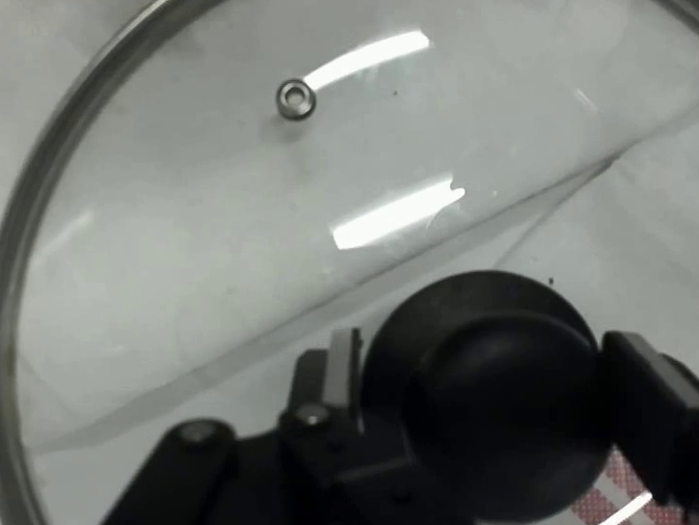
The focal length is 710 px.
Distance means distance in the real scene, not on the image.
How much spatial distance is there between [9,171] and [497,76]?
141mm

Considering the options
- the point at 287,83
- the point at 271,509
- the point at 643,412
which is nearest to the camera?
the point at 271,509

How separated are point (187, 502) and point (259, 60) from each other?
13.6 cm

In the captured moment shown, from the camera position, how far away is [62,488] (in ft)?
0.66

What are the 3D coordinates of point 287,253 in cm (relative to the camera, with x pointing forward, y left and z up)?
(20.3, 1.8, 0.3)

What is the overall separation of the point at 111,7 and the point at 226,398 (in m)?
0.11

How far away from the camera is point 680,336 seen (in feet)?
0.69

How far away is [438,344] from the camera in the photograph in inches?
6.05

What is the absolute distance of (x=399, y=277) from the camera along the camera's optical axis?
0.675ft

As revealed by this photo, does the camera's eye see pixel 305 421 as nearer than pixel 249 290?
Yes

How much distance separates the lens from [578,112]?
209mm

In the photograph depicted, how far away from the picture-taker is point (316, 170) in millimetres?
203

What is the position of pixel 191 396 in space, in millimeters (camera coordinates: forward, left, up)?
(204, 46, -39)

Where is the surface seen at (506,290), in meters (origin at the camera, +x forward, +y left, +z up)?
(0.168, -0.037, -0.007)

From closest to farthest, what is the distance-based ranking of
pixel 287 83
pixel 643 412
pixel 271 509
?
pixel 271 509 → pixel 643 412 → pixel 287 83

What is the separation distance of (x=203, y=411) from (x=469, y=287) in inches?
3.45

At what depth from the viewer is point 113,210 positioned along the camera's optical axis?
198mm

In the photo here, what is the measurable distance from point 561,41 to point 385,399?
12.0 cm

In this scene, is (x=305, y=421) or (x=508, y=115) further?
(x=508, y=115)

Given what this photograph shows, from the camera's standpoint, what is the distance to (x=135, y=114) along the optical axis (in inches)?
7.80

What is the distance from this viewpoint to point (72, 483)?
0.20 m

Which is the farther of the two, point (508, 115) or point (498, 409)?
point (508, 115)
